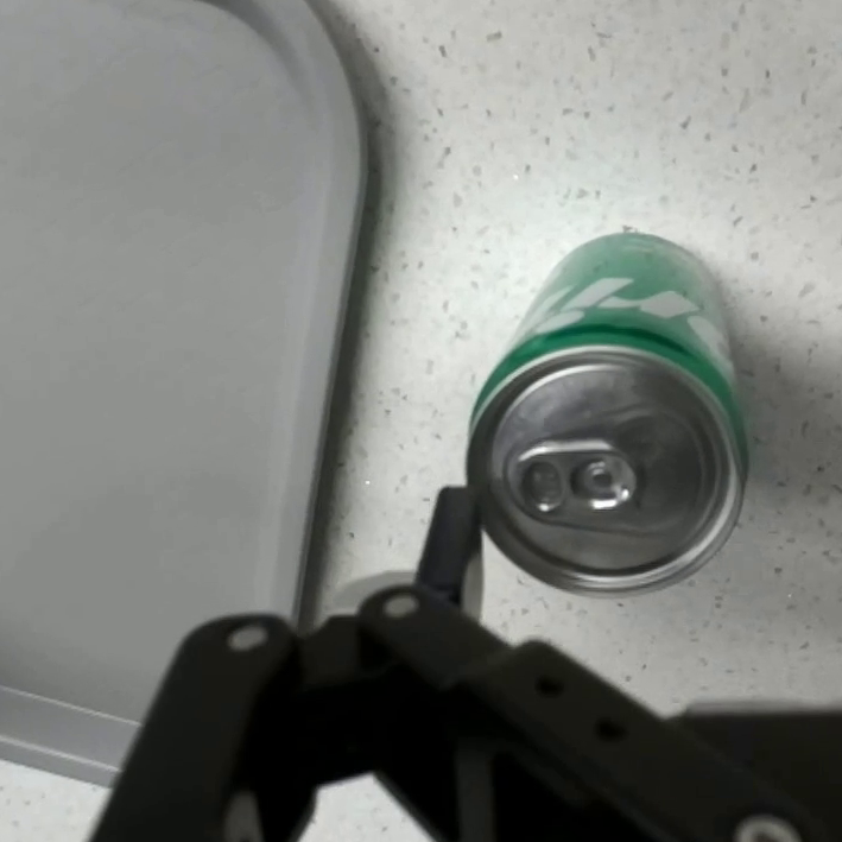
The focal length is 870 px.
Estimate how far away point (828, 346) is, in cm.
26.0
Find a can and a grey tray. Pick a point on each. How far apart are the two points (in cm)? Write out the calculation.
Can: pixel (609, 453), depth ≈ 16.5 cm
Grey tray: pixel (76, 162), depth ≈ 26.1 cm
Difference across the image ≈ 17.5 cm
Depth difference = 26.1 - 16.5 = 9.6 cm
Total distance = sqrt(difference across the image^2 + depth difference^2) = sqrt(17.5^2 + 9.6^2) = 20.0 cm
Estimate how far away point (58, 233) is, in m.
0.270
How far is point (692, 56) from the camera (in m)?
0.235
